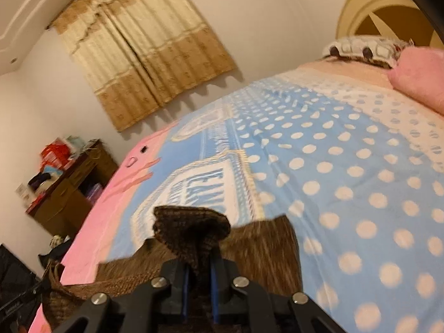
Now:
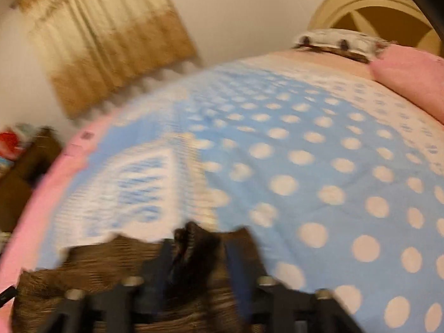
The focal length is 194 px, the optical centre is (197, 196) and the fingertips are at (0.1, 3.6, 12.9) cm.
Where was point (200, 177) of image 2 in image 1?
[253, 184]
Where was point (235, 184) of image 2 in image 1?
[278, 188]
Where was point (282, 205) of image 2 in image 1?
[310, 201]
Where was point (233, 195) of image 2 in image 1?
[277, 196]
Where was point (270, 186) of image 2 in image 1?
[302, 189]
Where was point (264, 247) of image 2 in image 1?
[297, 228]
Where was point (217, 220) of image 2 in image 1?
[266, 214]
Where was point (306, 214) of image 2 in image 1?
[326, 207]
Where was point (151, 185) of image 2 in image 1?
[215, 191]
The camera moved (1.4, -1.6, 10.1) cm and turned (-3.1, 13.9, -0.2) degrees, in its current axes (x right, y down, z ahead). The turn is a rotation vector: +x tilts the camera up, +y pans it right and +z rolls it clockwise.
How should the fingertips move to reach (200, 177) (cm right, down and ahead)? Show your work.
Match in image 1: (253, 184)
Lens distortion: small
Without the rotation = (253, 184) rotated by (3.1, -13.9, 0.2) degrees = (205, 174)
Shift in x = 205 - 200 = 5 px, too small to triangulate
Depth by eye ≈ 26.7 cm
Right of the camera = (x - centre x) * depth / focal length = (200 - 197) * 26.7 / 194 = 0.4 cm
Down from the camera = (y - centre y) * depth / focal length = (177 - 196) * 26.7 / 194 = -2.6 cm
Offset = (right, down, depth) - fingertips = (0.4, -2.6, 26.7) - (0.1, 3.6, 12.9) = (0.3, -6.2, 13.8) cm
If I closed now, would that point be between the fingertips? no
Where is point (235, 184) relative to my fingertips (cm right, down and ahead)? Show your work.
Match in image 1: (278, 188)
Lens distortion: small
Without the rotation = (278, 188) rotated by (3.1, -13.9, 0.2) degrees = (227, 178)
Shift in x = 227 - 235 = -8 px, too small to triangulate
Depth by eye ≈ 23.5 cm
Right of the camera = (x - centre x) * depth / focal length = (235 - 197) * 23.5 / 194 = 4.6 cm
Down from the camera = (y - centre y) * depth / focal length = (184 - 196) * 23.5 / 194 = -1.5 cm
Offset = (right, down, depth) - fingertips = (4.6, -1.5, 23.5) - (0.1, 3.6, 12.9) = (4.5, -5.1, 10.6) cm
If I closed now, would that point be between the fingertips? no
